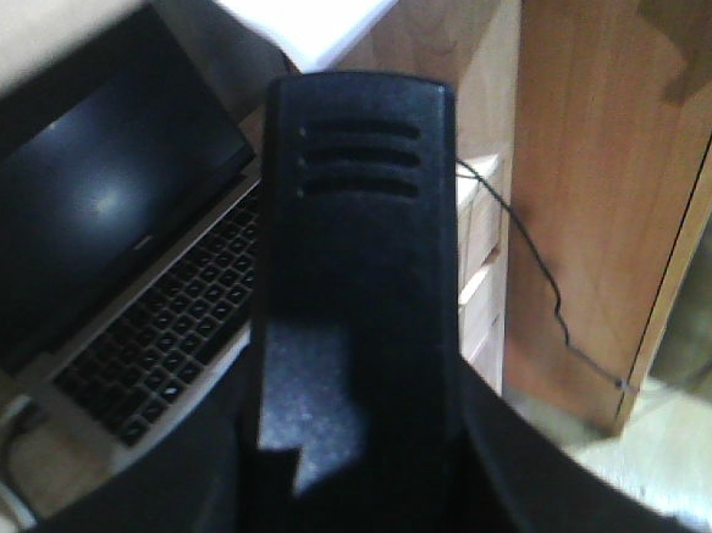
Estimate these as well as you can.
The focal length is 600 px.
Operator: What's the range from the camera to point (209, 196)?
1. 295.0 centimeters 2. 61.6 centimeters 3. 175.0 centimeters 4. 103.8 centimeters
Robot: 2
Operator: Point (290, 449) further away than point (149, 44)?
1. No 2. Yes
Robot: 1
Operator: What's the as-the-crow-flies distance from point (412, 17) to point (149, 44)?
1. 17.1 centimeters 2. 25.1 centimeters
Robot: 2
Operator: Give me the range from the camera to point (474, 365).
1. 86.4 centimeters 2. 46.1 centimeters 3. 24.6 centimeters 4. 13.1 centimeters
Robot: 1
